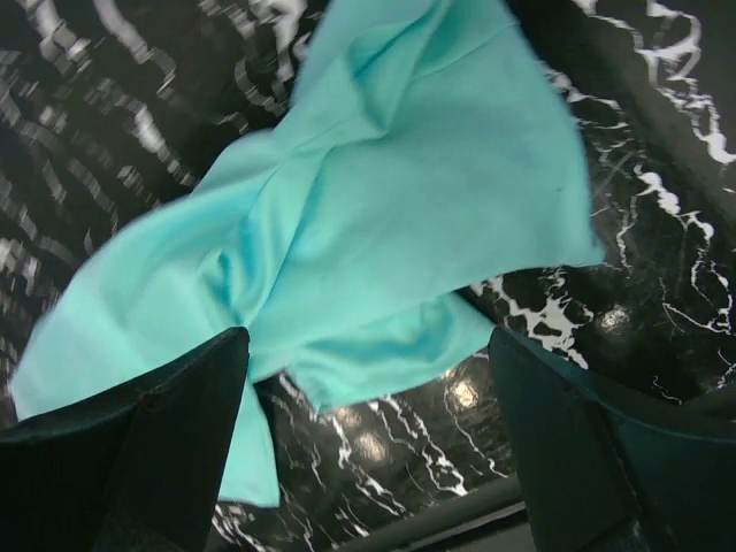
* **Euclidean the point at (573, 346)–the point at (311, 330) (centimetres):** 17.0
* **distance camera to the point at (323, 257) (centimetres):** 27.4
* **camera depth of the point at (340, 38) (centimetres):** 22.5
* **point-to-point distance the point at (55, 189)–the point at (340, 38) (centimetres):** 26.3
